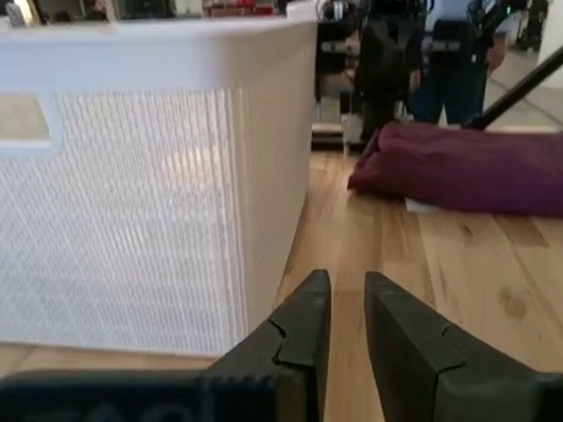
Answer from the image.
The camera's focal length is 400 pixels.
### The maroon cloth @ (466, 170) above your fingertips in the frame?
Yes

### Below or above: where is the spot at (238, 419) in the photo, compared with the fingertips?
Below

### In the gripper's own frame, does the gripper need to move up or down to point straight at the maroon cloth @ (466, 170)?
Down

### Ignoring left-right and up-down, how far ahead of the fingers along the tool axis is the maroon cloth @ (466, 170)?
Approx. 16in

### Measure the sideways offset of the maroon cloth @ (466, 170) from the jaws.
Right 7in

